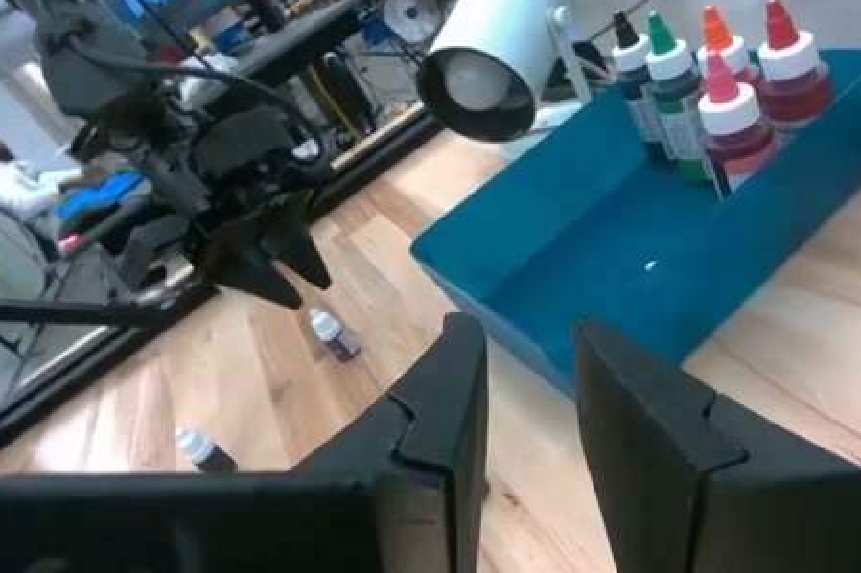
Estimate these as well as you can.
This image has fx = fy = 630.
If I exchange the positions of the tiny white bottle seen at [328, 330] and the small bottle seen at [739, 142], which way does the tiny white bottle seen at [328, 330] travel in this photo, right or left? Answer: right
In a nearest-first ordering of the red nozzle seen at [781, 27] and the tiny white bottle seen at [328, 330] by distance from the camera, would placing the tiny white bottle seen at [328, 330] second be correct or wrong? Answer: correct
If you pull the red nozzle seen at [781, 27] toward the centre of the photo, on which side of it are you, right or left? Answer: left
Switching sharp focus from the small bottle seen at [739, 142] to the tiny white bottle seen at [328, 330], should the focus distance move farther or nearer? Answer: farther
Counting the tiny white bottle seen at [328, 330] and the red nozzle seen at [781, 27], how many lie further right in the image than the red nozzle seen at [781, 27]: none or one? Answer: none
